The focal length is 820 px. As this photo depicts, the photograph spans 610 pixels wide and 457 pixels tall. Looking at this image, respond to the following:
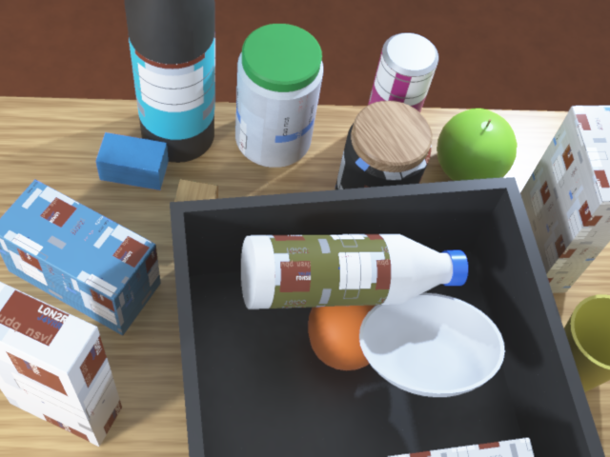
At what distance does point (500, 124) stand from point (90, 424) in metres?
0.47

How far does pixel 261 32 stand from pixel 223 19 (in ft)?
3.91

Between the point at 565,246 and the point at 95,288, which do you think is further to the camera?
the point at 565,246

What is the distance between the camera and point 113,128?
2.804ft

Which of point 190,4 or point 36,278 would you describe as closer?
point 190,4

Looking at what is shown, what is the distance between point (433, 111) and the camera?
906 mm

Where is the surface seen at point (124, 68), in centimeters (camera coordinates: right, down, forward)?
(-39.7, -35.3, 180.5)

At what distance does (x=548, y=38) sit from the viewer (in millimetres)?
1971

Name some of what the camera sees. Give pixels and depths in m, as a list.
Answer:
- bowl (432, 345): 0.696 m
- block (132, 161): 0.796 m
- box (43, 359): 0.541 m

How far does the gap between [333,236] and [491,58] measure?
1.38 m

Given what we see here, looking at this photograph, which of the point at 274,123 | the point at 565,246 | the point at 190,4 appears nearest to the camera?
the point at 190,4

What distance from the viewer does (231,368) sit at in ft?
2.40

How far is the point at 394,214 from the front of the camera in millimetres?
729

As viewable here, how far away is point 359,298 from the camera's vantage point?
0.66m

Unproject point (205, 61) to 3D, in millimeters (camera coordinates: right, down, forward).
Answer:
(-89, -149, 732)

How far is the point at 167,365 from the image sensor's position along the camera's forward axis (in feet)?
2.40

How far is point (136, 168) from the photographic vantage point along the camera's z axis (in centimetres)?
79.4

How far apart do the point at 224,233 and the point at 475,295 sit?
25.4 centimetres
